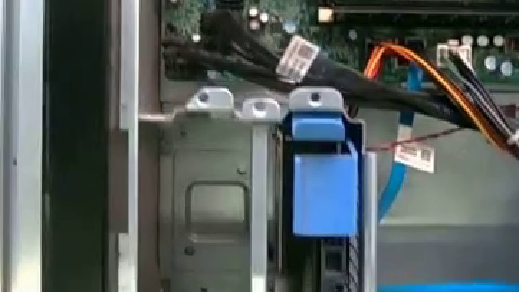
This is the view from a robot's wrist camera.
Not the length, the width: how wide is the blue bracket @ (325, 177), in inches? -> Roughly 0.9 in.
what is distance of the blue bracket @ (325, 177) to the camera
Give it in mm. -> Roughly 186 mm.
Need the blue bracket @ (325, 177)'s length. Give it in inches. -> Roughly 1.6 in.
